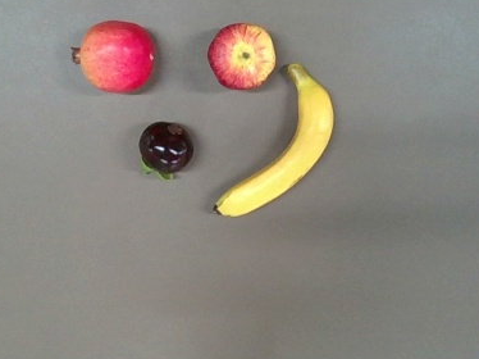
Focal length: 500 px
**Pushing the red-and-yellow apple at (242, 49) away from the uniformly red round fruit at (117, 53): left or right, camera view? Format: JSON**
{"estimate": "right"}

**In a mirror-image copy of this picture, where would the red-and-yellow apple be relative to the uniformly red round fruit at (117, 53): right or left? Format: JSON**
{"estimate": "left"}

